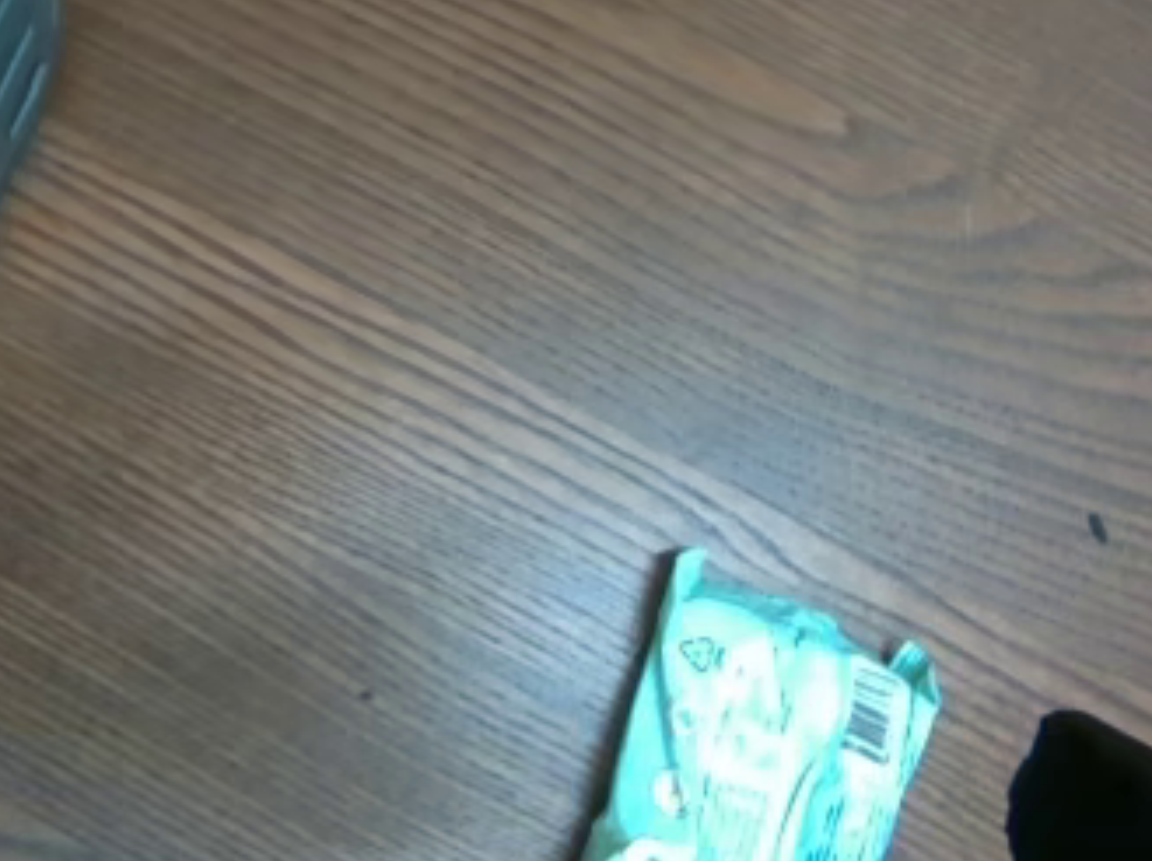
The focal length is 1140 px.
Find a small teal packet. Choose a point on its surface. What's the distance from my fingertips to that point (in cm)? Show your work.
Where the fingertips would meet: at (452, 763), depth ~ 9.5 cm
Small teal packet: at (775, 743), depth ~ 29.2 cm
Ahead = object depth - fingertip depth = 29.2 - 9.5 = 19.7 cm
Right of the fingertips ~ 8.1 cm
Down from the fingertips ~ 6.5 cm
Total distance = sqrt(ahead**2 + right**2 + down**2) = sqrt(19.7**2 + 8.1**2 + 6.5**2) = 22.3 cm
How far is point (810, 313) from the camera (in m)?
0.341
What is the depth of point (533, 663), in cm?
31.3
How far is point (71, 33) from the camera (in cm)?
33.1
